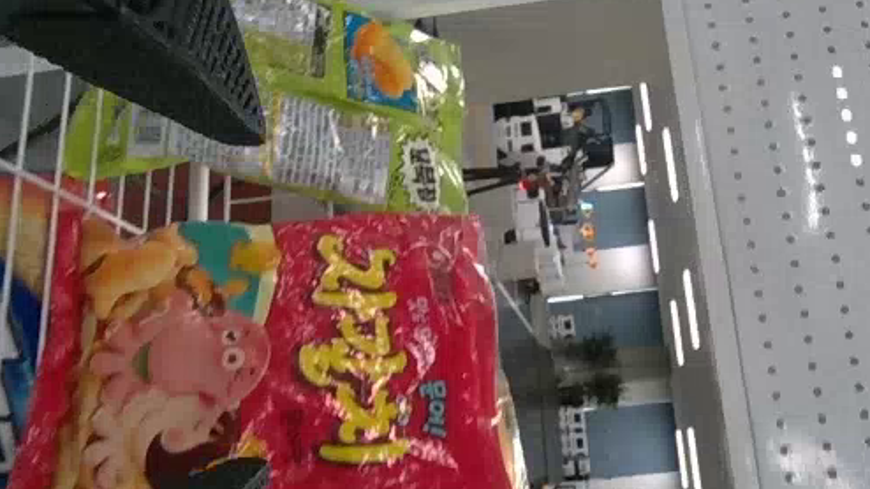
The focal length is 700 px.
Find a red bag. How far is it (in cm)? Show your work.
Position in the image: (324, 347)
Opposite edges: (37, 387), (494, 344)
Span in pixels = √((494 - 37)² + (387 - 344)²) = 459 px
Real span ≈ 22.6 cm
Depth = focal length · real span / span in pixels = 700 · 22.6 / 459 = 34.5 cm
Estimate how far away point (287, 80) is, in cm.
43.1
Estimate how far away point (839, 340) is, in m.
0.42
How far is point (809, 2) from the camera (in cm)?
46.9
